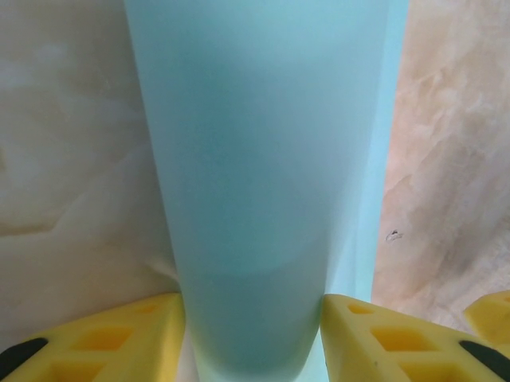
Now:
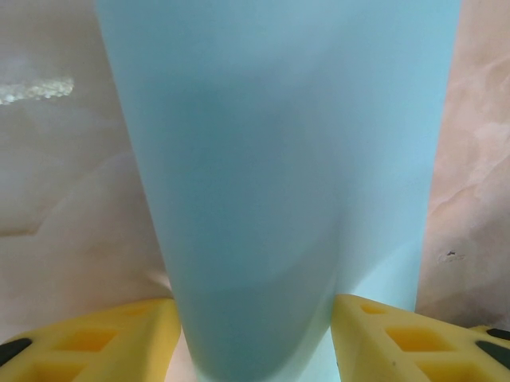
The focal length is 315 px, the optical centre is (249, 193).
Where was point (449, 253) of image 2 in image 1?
[393, 232]
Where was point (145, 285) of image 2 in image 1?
[154, 278]
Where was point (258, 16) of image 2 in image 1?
[272, 26]
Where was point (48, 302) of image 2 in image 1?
[55, 305]
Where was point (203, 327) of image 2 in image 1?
[208, 315]
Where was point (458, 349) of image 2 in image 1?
on the gripper
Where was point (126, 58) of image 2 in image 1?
[159, 54]
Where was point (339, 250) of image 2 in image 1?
[320, 232]
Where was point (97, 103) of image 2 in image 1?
[126, 96]
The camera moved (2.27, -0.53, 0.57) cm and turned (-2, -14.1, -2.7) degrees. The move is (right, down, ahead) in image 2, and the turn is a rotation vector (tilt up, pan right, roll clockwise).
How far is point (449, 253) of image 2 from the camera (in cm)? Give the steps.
In image 1: (393, 232)
Lens distortion: small
Corrected for the turn = (393, 232) rotated by (2, 14.1, 2.7) degrees = (498, 236)
Disparity in x = 498 - 449 = 49 px
Pixels from centre = 498 - 249 = 249 px
Depth = (focal length × move right - pixels from centre × move ahead) / disparity = (315 × 2.27 - 249 × 0.57) / 49 = (715.05 - 141.93) / 49 = 573.12 / 49 = 11.7 cm
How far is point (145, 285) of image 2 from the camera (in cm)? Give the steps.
In image 1: (154, 278)
Lens distortion: small
Corrected for the turn = (154, 278) rotated by (2, 14.1, 2.7) degrees = (231, 260)
Disparity in x = 231 - 145 = 86 px
Pixels from centre = 231 - 249 = -18 px
Depth = (focal length × move right - pixels from centre × move ahead) / disparity = (315 × 2.27 - (-18) × 0.57) / 86 = (715.05 - (-10.26)) / 86 = 725.31 / 86 = 8.4 cm
